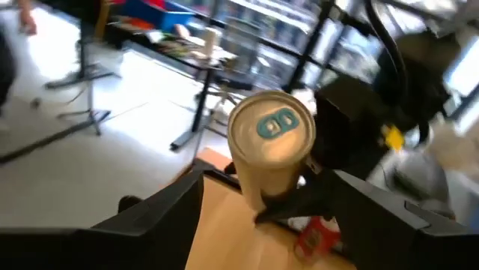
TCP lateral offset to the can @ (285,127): right: 1.8cm
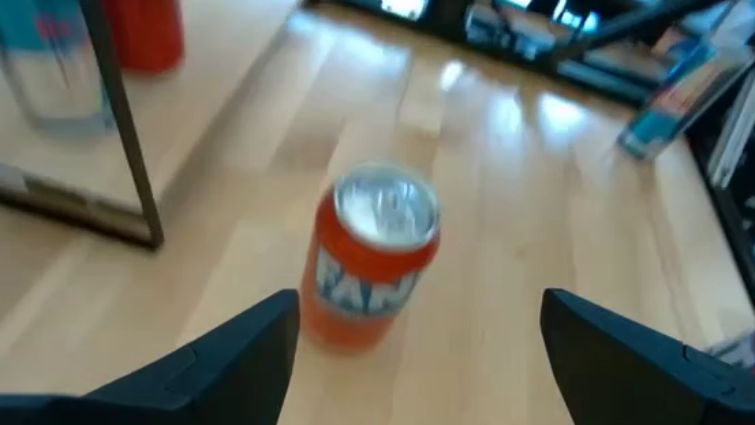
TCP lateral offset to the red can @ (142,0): left: 16.6cm
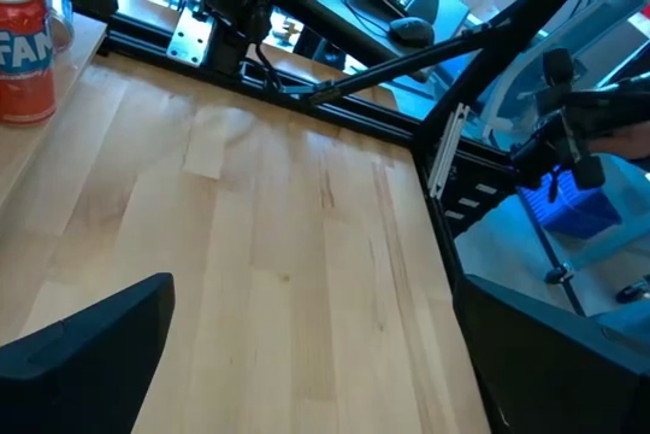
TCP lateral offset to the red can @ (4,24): left: 21.5cm
